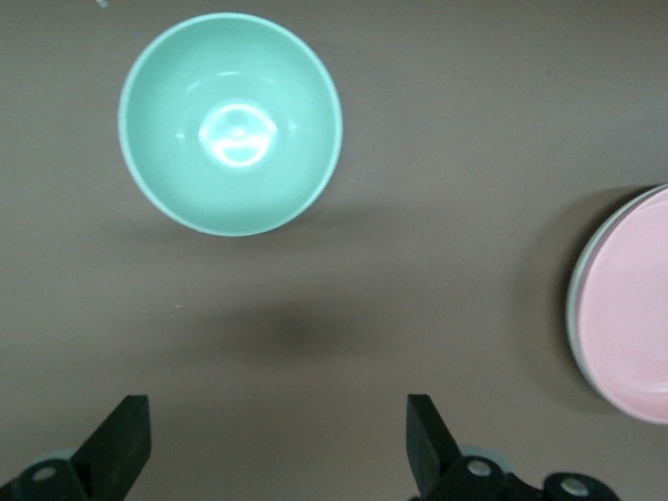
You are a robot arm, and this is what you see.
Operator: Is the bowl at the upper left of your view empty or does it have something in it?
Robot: The bowl is empty.
Operator: To line the hand up with the mint-green bowl located at (231, 124), how far left or right, and how far up or down? Reply in plain English.
Robot: Needs 4.3 centimetres to the left and 12.9 centimetres up to point at the mint-green bowl located at (231, 124).
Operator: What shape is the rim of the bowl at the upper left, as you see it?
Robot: Its rim is round, like a circle.
Operator: How far forward must the end effector still travel before its fingertips draw even with the pale pink plate located at (632, 308)? Tell me briefly.
Robot: About 19.2 centimetres along the axis.
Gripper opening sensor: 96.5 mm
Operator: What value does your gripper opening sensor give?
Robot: 96.5 mm
Operator: How far should the hand move laterally to line up with the pale pink plate located at (632, 308)? Tell me briefly.
Robot: 27.5 centimetres to the right or so.
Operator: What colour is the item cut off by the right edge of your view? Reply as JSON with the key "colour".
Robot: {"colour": "pink"}
